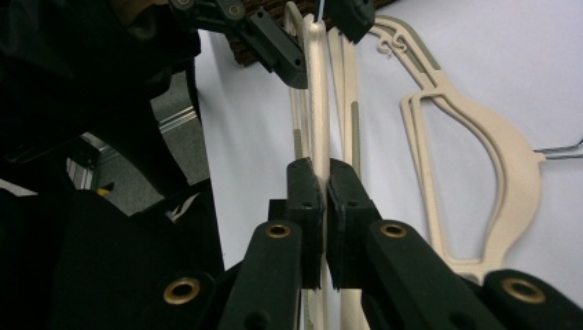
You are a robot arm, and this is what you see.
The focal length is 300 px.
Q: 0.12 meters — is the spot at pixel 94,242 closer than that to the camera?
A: No
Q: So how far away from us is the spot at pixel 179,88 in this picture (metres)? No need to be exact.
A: The depth at the spot at pixel 179,88 is 1.71 meters.
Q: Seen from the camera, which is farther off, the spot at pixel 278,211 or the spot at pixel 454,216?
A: Of the two, the spot at pixel 278,211 and the spot at pixel 454,216, the farther is the spot at pixel 454,216.
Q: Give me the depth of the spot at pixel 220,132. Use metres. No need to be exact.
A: The spot at pixel 220,132 sits 0.32 meters from the camera.
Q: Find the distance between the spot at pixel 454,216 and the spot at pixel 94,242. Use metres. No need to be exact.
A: Between the spot at pixel 454,216 and the spot at pixel 94,242, the distance is 0.32 meters.
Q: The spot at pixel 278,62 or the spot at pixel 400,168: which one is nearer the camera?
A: Looking at the spot at pixel 278,62 and the spot at pixel 400,168, the camera sits closer to the spot at pixel 278,62.
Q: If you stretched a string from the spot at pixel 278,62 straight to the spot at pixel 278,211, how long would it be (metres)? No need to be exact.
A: A straight line from the spot at pixel 278,62 to the spot at pixel 278,211 would be 0.07 meters long.
